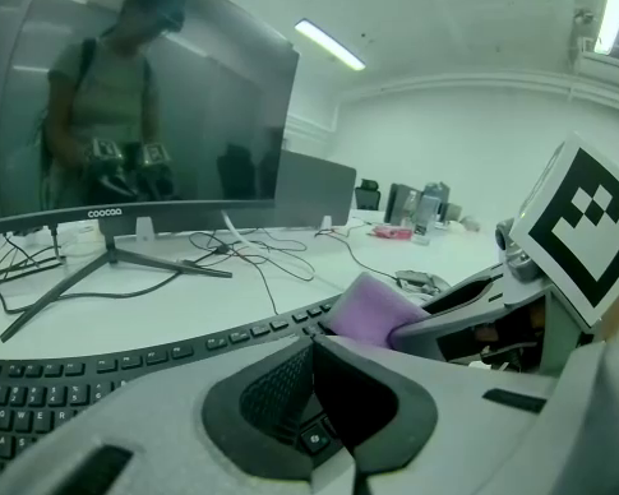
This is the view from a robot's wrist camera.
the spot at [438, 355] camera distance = 111 mm
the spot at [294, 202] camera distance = 599 mm
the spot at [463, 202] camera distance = 2239 mm
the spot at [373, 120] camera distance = 2991 mm
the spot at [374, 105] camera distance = 2912 mm
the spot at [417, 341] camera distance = 124 mm
